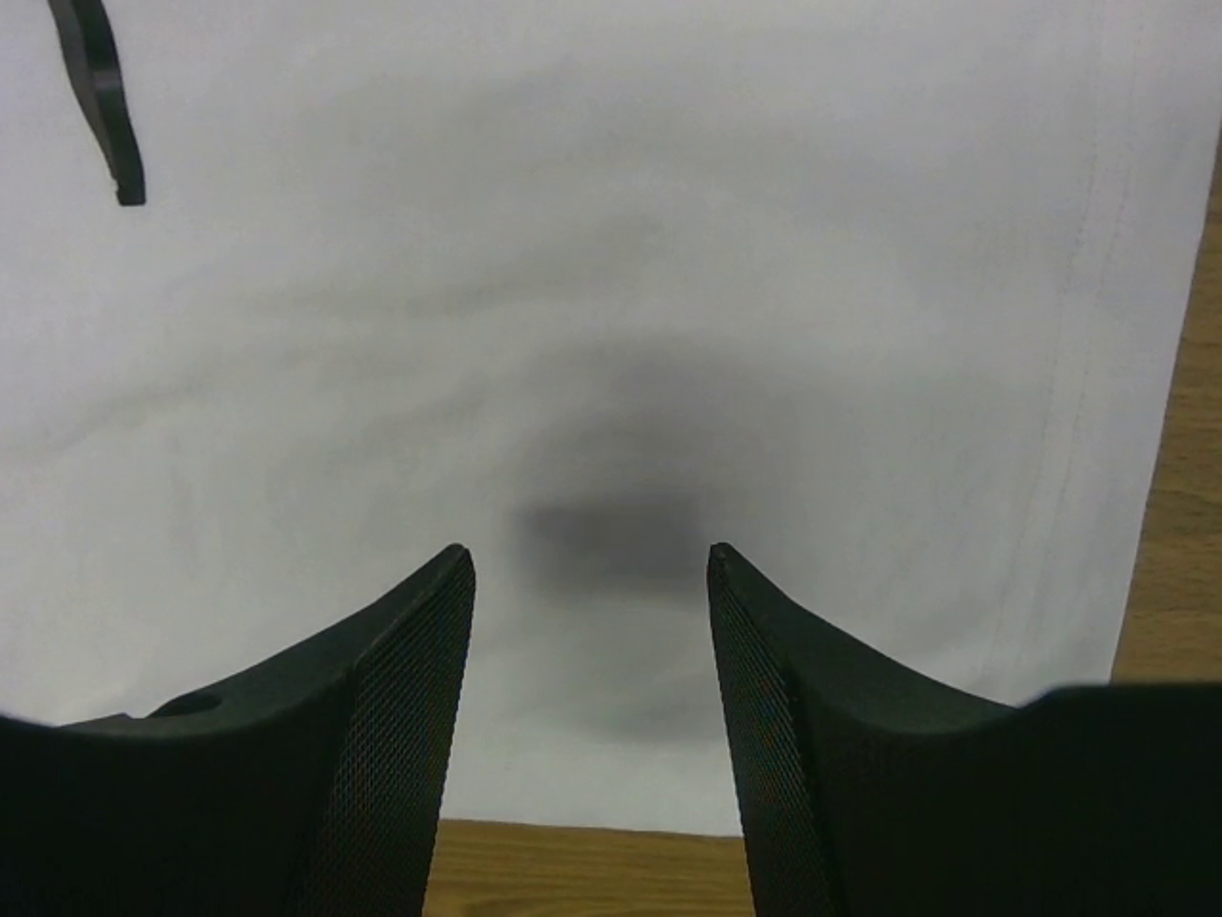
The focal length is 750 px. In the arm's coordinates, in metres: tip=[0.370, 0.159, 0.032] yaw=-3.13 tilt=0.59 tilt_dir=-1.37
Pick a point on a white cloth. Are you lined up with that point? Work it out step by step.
White cloth: pixel (587, 291)
Spot straight below the gripper: (598, 530)
Error right in the image ≈ -0.001 m
Error up in the image ≈ 0.051 m
Image right, in the arm's axes = (cos(yaw), sin(yaw)) = (cos(-3.13), sin(-3.13)) = (-1.000, -0.012)
Image up, in the arm's axes = (-sin(yaw), cos(yaw)) = (0.012, -1.000)
Move = error right × image right + error up × image up = -0.001 × (-1.000, -0.012) + 0.051 × (0.012, -1.000) = (0.002, -0.051) m
Target = tip + move = (0.370, 0.159) + (0.002, -0.051) = (0.372, 0.108) m
Length of the move = √(0.002² + (-0.051)²) = 0.051 m
Lined up (within 0.02 m)? 0.051 ≥ 0.02, so no
